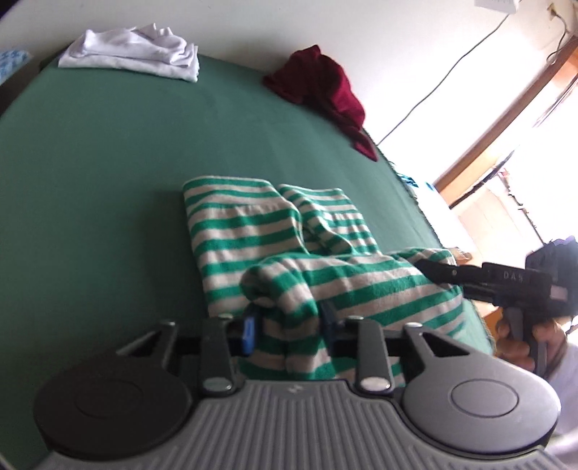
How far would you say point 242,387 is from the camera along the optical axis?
61mm

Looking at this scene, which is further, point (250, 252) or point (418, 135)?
point (418, 135)

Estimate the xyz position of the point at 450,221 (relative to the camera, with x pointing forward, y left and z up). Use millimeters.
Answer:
(1101, -696, 100)

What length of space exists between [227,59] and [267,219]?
53.3cm

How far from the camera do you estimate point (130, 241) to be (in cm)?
17.8

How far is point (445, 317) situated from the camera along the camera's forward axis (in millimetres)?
185

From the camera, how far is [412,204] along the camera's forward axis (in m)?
0.542

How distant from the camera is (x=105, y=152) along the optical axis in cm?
20.8

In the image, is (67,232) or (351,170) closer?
(67,232)

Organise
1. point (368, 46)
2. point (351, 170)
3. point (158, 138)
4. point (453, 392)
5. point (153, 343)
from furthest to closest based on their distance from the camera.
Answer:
point (368, 46) → point (351, 170) → point (158, 138) → point (153, 343) → point (453, 392)

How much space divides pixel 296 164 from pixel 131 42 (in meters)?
0.367

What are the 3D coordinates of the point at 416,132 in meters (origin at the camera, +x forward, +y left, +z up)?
(0.967, -0.483, 0.454)

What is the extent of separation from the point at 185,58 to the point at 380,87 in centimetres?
61.8

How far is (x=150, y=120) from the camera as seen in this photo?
0.881ft

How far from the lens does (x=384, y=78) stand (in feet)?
2.331

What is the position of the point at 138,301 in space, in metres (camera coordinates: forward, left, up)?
(0.158, 0.109, -0.039)

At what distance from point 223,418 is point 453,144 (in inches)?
55.77

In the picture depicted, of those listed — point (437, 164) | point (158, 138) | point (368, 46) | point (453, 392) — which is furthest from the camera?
point (437, 164)

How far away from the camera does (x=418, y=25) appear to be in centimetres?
55.2

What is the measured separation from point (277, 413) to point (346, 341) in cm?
5.2

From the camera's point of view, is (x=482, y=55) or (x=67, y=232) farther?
(x=482, y=55)

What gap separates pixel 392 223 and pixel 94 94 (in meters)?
0.496

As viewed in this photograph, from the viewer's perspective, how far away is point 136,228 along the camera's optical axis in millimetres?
187
